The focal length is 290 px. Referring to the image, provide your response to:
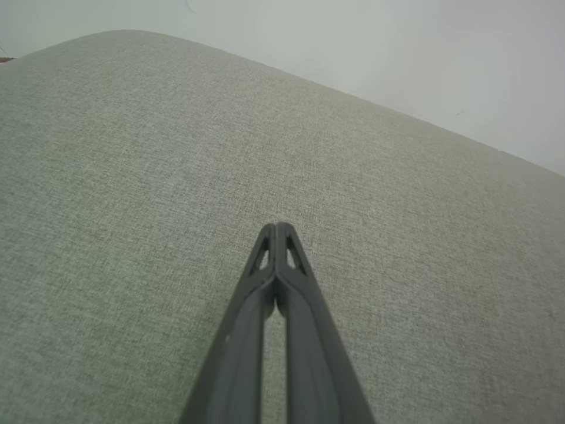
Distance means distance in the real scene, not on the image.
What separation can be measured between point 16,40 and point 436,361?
867mm

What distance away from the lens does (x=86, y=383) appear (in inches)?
4.20

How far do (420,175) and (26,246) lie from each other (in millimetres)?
275

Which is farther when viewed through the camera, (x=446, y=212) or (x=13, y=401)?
(x=446, y=212)

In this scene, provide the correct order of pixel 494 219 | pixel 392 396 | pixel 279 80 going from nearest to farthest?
pixel 392 396 < pixel 494 219 < pixel 279 80

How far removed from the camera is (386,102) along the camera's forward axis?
22.13 inches

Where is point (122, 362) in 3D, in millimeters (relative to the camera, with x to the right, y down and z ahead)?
(-65, 61, 114)

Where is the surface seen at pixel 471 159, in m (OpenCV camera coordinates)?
(0.206, -0.058, 0.318)

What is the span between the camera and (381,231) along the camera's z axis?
0.192 metres

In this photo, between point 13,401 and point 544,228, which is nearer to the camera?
point 13,401

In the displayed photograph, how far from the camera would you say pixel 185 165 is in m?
0.184

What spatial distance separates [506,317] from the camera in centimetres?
17.6

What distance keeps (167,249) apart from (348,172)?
0.145 meters

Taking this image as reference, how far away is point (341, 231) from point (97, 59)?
28.0 centimetres

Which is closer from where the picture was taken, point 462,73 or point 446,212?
point 446,212

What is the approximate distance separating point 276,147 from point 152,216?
0.108 metres

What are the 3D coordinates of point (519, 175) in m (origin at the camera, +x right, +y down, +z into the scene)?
(0.264, -0.040, 0.322)

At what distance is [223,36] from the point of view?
0.514 meters

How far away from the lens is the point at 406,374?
0.456 feet

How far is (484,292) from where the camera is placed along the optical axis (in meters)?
0.183

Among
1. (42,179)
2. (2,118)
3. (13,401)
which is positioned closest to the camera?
(13,401)

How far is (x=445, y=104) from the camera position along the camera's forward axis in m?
0.554

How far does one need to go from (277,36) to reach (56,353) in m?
0.552
